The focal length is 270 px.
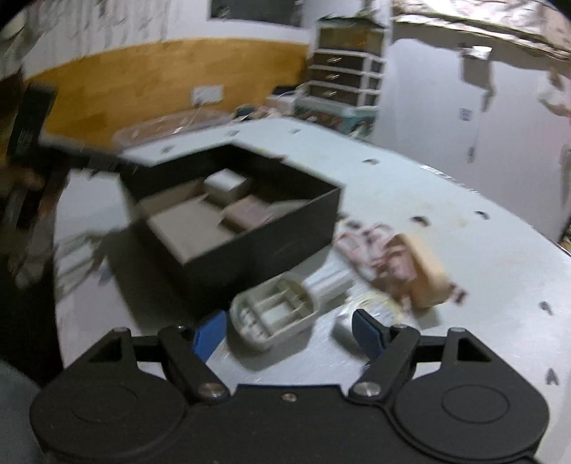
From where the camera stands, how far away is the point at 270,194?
335mm

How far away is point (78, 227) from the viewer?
296 mm

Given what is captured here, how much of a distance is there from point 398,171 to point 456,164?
32.41 inches

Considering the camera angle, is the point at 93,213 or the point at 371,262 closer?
the point at 371,262

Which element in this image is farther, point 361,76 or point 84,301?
point 361,76

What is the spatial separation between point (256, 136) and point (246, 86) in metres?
0.883

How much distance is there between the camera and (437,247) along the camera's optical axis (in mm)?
309

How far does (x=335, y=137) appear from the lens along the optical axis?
2.143 ft

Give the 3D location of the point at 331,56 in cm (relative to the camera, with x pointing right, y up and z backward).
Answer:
(19.7, 94.0, -104.8)

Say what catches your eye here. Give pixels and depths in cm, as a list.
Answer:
- grey tray (274, 315): 19.6 cm
- table (464, 199): 43.6 cm

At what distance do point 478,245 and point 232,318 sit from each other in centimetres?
34.7

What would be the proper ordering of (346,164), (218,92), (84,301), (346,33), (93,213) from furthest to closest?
(218,92) → (346,33) → (346,164) → (93,213) → (84,301)

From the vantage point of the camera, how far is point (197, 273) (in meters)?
0.173

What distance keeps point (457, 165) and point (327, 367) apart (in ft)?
4.098

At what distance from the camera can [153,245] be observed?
0.220m

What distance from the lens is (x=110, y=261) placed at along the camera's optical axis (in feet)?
0.824

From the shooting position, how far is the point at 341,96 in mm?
1129

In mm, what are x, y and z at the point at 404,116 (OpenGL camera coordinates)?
(574, 667, -1149)
